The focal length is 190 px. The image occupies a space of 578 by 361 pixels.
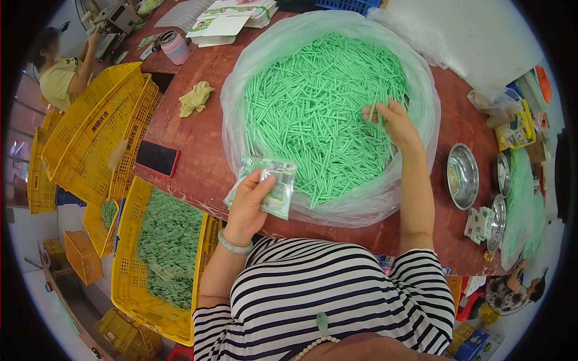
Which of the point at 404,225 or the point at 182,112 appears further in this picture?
the point at 182,112

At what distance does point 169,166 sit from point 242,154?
209 millimetres

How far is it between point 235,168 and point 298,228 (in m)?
0.200

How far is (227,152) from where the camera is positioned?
405mm

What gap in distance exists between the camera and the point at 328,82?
40.1cm

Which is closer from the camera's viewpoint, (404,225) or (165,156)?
(404,225)

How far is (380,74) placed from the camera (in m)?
0.414

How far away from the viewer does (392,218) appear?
41.0cm

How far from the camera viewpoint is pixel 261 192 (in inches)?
11.94

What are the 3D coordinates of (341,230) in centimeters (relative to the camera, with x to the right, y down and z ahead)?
(12.7, 12.8, 41.3)

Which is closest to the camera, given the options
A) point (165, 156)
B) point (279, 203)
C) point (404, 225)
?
point (279, 203)

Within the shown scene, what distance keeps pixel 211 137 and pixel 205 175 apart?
0.321 feet

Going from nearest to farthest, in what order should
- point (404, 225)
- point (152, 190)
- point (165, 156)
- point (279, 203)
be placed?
point (279, 203)
point (404, 225)
point (165, 156)
point (152, 190)

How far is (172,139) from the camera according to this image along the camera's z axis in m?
0.433

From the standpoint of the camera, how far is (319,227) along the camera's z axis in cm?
41.7

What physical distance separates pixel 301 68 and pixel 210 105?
256 mm

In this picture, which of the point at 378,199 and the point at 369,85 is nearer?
the point at 378,199

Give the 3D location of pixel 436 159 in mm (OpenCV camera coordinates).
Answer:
(460, -53, 433)

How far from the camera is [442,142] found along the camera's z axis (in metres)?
0.437

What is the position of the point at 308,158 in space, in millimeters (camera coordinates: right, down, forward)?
(41, -37, 378)

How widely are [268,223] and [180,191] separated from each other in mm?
241

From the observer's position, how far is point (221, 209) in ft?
1.377

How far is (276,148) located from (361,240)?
0.299 meters
